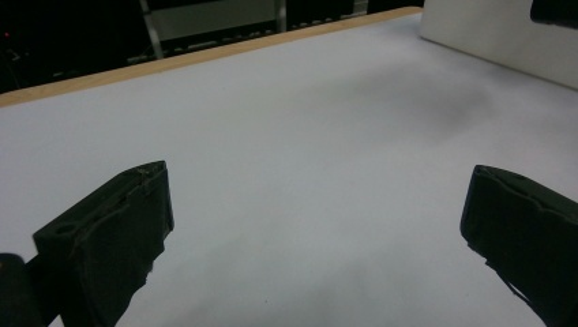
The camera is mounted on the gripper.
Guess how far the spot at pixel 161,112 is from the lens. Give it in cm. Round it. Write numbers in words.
Thirty-one centimetres
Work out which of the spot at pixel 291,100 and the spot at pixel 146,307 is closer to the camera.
The spot at pixel 146,307
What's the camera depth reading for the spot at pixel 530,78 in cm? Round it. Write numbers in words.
Thirty-six centimetres
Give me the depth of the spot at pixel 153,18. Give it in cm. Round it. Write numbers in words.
One hundred forty-seven centimetres
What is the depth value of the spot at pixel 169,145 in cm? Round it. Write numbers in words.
Twenty-seven centimetres
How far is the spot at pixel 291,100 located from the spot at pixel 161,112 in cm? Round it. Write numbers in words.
Fourteen centimetres
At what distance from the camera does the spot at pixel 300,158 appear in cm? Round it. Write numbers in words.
Twenty-five centimetres
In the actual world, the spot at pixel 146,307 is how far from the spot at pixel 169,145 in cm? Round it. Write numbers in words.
Fifteen centimetres
